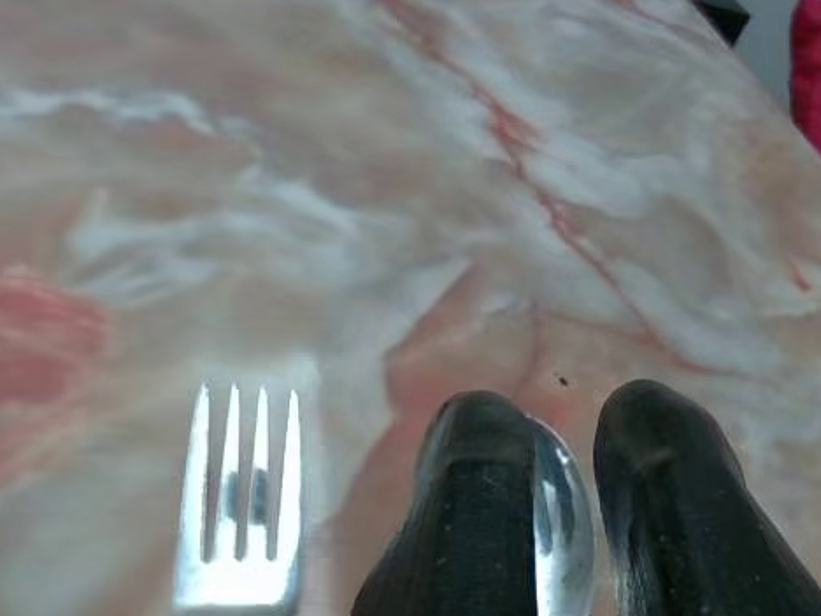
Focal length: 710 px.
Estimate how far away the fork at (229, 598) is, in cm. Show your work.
Real size ≈ 2.3 cm
Edge pixels: (175, 594), (295, 603)
Size in pixels = √((295 − 175)² + (603 − 594)²) = 120 px
Depth = focal length × real size ÷ size in pixels = 710 × 2.3 ÷ 120 = 13.6 cm
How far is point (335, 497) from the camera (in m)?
0.16
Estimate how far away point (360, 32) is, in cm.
31.5
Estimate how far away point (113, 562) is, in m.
0.14
